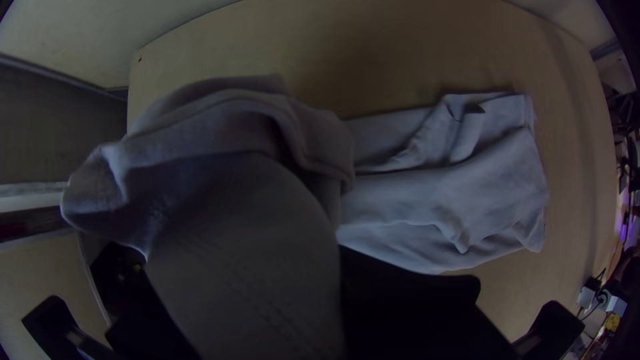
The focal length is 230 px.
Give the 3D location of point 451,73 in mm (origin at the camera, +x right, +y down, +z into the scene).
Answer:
(186, -139, 225)

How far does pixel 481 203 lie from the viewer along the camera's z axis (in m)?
0.224

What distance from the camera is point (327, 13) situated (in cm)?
24.0

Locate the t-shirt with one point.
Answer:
(247, 200)

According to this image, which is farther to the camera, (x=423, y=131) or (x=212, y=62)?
(x=212, y=62)

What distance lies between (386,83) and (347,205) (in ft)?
0.481

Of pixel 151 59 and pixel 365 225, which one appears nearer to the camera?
pixel 365 225

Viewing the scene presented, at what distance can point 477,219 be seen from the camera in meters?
0.225

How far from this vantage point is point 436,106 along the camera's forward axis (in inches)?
8.96

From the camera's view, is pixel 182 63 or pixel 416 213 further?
pixel 182 63

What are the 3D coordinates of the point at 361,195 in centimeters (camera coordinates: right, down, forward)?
(5.7, 1.3, 23.5)

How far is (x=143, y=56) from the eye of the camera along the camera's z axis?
10.72 inches

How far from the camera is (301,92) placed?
0.805 ft

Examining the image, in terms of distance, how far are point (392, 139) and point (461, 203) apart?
11.6cm

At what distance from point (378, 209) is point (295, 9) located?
27.6 centimetres

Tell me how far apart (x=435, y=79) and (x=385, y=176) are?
0.141 meters

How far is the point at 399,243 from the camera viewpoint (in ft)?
0.784

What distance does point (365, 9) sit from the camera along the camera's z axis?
235 mm
